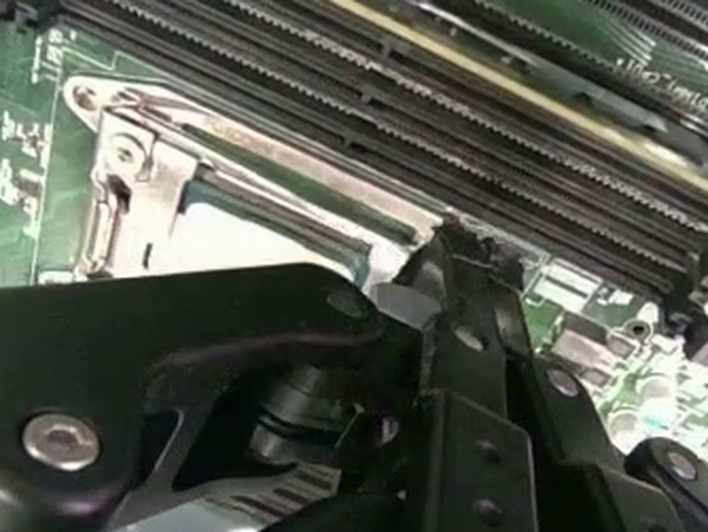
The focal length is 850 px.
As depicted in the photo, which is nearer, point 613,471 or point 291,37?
point 613,471

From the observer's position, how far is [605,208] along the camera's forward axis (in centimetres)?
16.0

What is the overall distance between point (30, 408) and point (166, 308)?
0.078 ft

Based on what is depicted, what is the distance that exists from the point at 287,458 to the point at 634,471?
0.048 meters

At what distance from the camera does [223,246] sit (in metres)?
0.184

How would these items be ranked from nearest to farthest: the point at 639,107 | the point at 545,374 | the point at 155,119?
1. the point at 545,374
2. the point at 639,107
3. the point at 155,119

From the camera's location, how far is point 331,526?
7.9cm

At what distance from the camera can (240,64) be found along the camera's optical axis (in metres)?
0.165

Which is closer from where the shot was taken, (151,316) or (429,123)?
(151,316)

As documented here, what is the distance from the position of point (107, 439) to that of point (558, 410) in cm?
6.5

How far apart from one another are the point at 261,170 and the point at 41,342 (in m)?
0.101

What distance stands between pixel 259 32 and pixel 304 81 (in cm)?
1.2

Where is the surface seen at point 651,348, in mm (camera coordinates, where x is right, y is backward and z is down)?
(65, -180, 18)

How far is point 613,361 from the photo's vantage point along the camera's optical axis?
7.22 inches

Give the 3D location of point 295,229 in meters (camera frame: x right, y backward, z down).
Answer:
(-0.012, -0.180, -0.007)

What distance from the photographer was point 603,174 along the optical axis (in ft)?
0.521

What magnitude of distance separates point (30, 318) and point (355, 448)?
4.5 cm

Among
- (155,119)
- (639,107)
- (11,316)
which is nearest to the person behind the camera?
(11,316)

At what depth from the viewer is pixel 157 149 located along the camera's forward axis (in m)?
0.176

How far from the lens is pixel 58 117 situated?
18.5cm

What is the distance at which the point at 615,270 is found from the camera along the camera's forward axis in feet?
0.552

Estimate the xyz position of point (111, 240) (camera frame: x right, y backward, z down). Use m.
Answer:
(-0.054, -0.193, -0.005)

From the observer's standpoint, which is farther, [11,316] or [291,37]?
[291,37]
